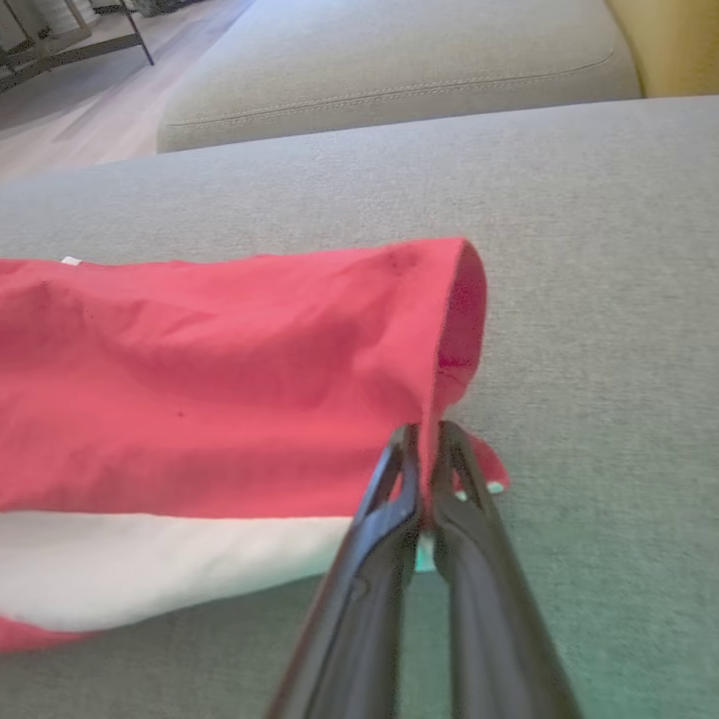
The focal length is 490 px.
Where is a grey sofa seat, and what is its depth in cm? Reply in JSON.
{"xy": [387, 61], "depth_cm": 51.7}
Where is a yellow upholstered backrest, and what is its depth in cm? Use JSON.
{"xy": [716, 46], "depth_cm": 42.0}
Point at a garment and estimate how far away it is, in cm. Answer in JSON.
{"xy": [86, 435], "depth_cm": 15.6}
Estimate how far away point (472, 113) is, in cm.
50.5
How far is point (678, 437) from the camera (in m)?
0.163
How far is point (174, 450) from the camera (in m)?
0.146
